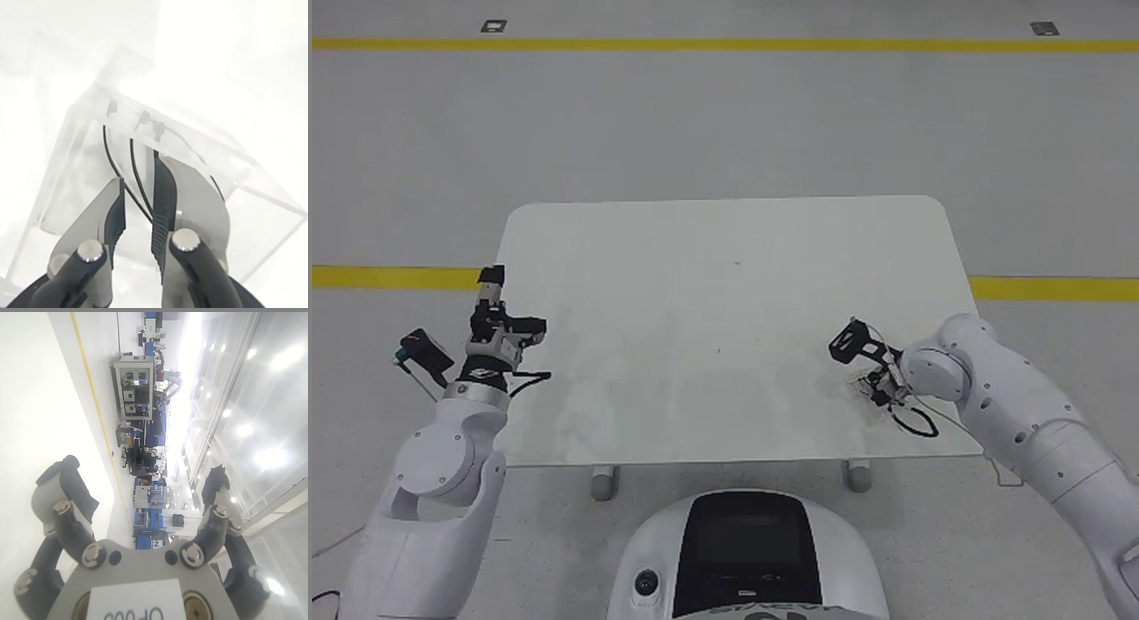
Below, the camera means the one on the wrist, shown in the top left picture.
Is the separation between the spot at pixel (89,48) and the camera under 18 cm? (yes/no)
yes
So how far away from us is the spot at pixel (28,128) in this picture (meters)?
The camera is 0.13 m from the spot at pixel (28,128).
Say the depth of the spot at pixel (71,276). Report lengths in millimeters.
It's about 74 mm away.
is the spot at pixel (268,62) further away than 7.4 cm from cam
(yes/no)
yes
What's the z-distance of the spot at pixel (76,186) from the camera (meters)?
The spot at pixel (76,186) sits about 0.14 m away.
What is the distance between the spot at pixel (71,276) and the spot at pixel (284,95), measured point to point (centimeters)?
Close to 12 cm.
